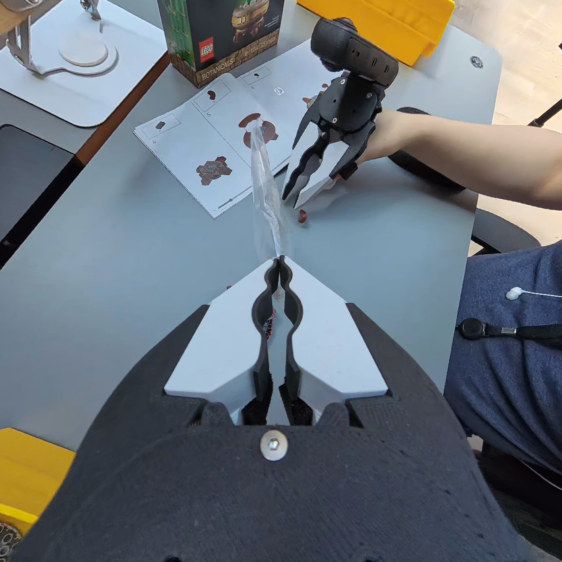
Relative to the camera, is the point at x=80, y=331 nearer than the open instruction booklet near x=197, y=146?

yes

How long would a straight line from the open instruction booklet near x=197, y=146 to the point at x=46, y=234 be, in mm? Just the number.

229

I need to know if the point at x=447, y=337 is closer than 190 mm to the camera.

no

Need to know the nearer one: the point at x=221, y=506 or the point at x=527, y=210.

point at x=221, y=506

